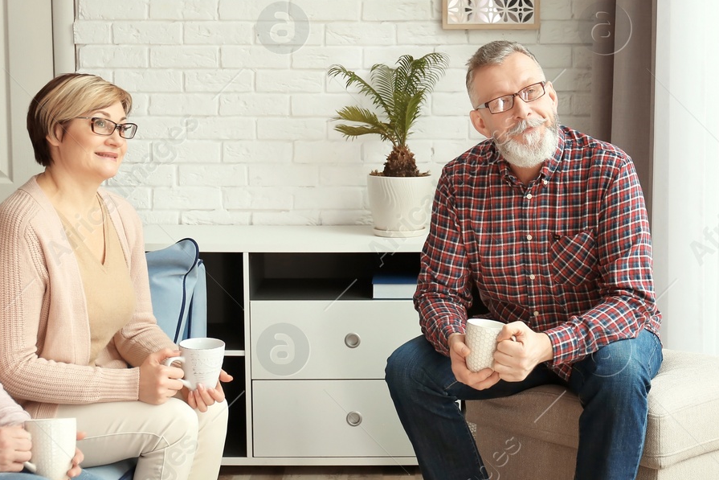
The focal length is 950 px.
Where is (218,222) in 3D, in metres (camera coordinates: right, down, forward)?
(-0.48, -0.06, 3.30)

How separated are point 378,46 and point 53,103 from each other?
1.34 m

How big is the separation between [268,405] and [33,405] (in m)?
0.98

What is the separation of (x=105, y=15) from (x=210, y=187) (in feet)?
2.20

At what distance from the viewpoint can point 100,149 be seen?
6.87 ft

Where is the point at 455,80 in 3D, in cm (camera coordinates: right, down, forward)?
(32, -54, 314)

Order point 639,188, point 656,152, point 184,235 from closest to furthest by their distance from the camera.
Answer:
point 639,188
point 656,152
point 184,235

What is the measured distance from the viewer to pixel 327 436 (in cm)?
287

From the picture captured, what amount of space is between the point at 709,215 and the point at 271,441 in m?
1.42

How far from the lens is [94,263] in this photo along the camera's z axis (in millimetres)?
2114

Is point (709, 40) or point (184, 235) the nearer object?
point (709, 40)

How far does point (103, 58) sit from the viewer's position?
10.7 feet

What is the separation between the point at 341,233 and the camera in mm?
3032

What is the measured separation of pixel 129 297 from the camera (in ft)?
7.22

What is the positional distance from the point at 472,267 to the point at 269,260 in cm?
112

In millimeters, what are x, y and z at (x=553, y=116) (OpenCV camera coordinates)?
(454, -287, 2177)

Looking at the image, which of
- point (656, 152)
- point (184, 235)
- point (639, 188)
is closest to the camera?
point (639, 188)

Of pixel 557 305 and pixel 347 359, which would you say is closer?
pixel 557 305

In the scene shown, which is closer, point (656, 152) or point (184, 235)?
point (656, 152)

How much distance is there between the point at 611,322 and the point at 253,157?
1.59m

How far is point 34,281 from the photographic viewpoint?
1.94 metres

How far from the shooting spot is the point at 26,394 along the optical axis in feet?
6.34

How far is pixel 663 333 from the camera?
2.57 metres
